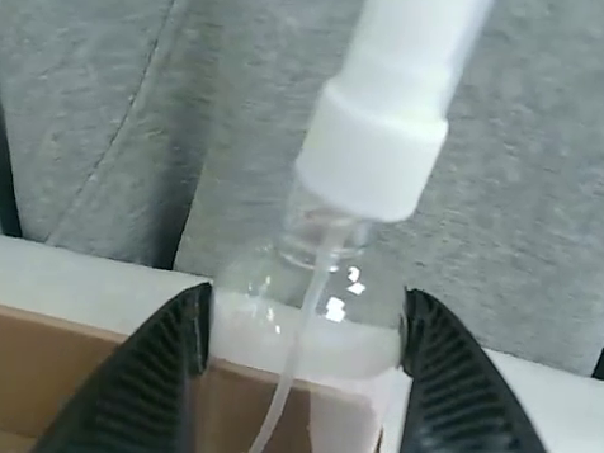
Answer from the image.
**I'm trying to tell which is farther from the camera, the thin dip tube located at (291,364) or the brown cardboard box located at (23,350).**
the brown cardboard box

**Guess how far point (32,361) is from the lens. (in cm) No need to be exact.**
around 18 centimeters

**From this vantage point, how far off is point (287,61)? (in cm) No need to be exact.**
around 22 centimeters

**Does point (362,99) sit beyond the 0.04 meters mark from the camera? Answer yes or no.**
yes

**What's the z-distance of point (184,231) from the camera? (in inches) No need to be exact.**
around 11 inches

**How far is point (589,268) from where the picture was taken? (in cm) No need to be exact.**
around 23 centimeters

